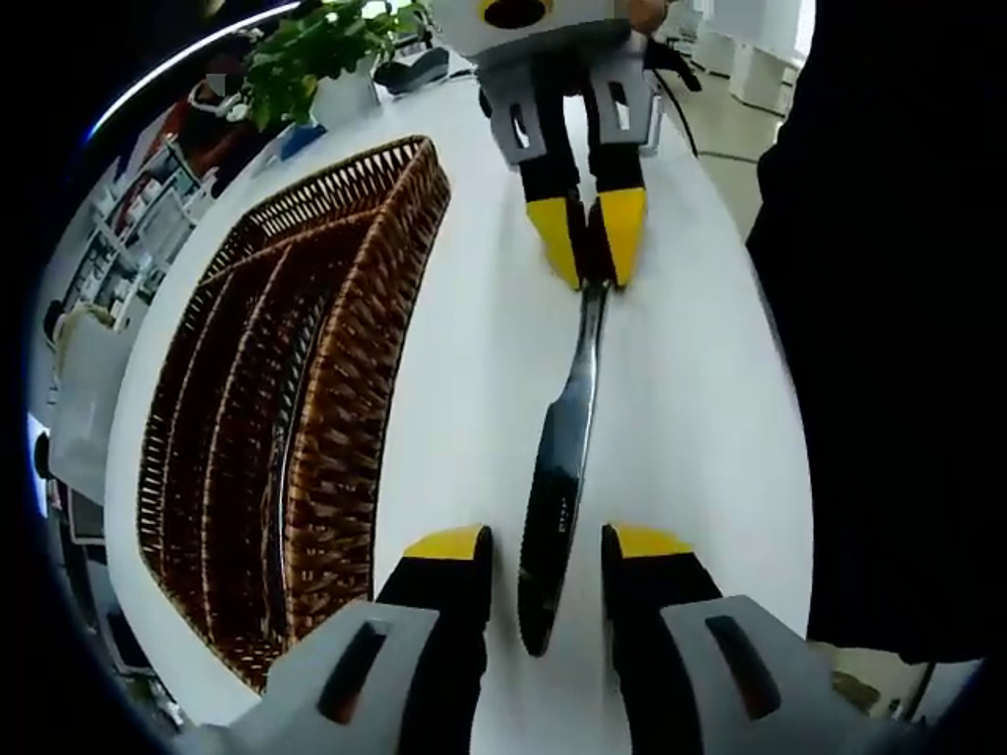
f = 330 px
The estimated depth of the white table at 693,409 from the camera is 13.2cm.
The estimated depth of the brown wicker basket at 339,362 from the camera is 11.8cm.
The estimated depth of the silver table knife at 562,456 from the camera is 13.1cm.
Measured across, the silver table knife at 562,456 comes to 2.0cm.
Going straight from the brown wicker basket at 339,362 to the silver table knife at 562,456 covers 9.9cm.
